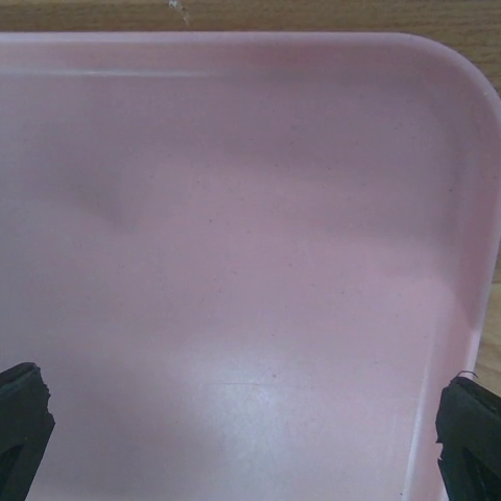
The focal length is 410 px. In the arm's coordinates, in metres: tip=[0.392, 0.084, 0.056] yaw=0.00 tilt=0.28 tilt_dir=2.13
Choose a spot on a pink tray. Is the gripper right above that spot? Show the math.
Pink tray: at (233, 234)
Going straight down, the gripper lands at: (266, 324)
Error right in the image ≈ -0.011 m
Error up in the image ≈ 0.030 m
Image right, in the arm's axes = (cos(yaw), sin(yaw)) = (cos(0.00), sin(0.00)) = (1.000, 0.000)
Image up, in the arm's axes = (-sin(yaw), cos(yaw)) = (0.000, 1.000)
Move = error right · image right + error up · image up = -0.011 · (1.000, 0.000) + 0.030 · (0.000, 1.000) = (-0.011, 0.030) m
New position = tip + move = (0.392, 0.084) + (-0.011, 0.030) = (0.381, 0.114) m
Distance to move = √((-0.011)² + 0.030²) = 0.032 m
Lined up (within 0.02 m)? 0.032 ≥ 0.02, so no
